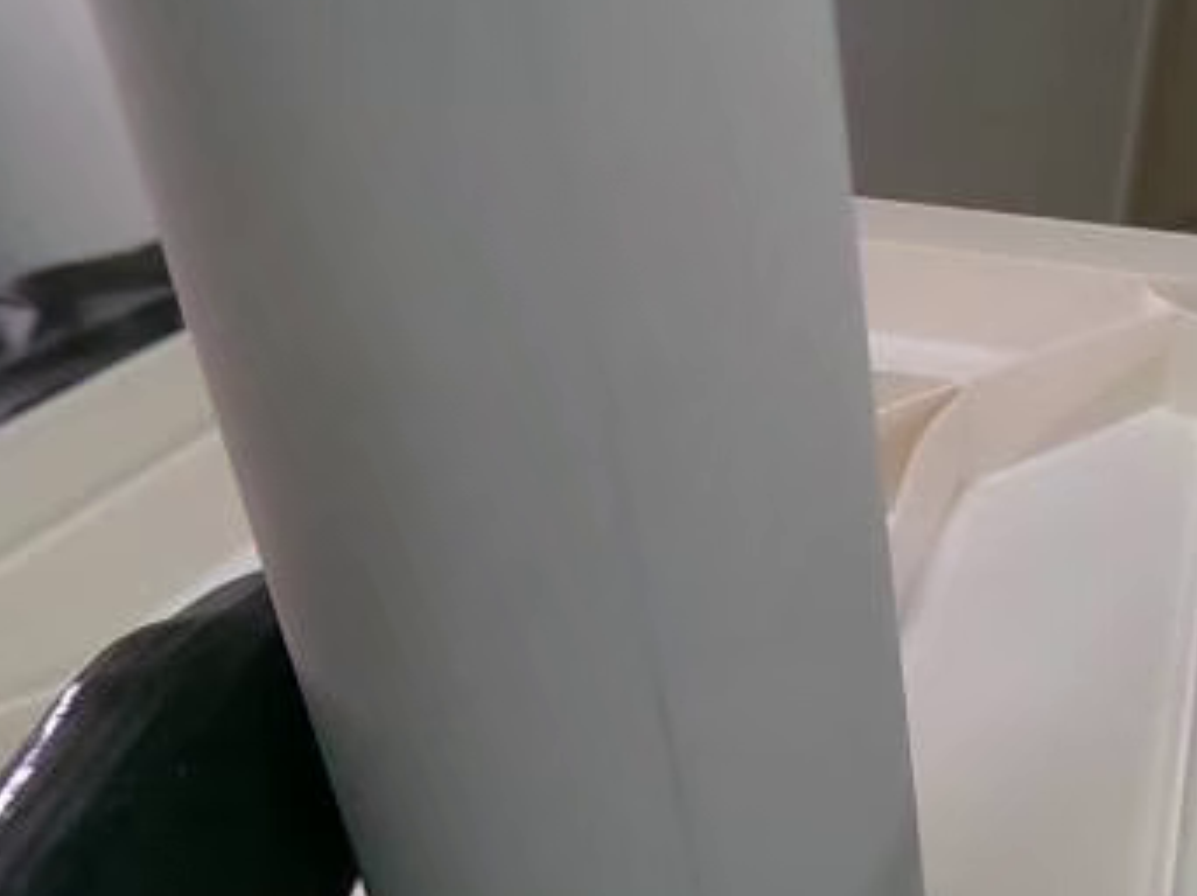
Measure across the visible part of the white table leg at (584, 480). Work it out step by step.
Real size ≈ 3.2 cm
Edge pixels: (253, 531), (873, 437)
Size in the image = sqrt((873 - 253)^2 + (531 - 437)^2) = 627 px
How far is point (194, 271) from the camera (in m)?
0.067
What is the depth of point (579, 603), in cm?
6.8
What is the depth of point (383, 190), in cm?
6.1
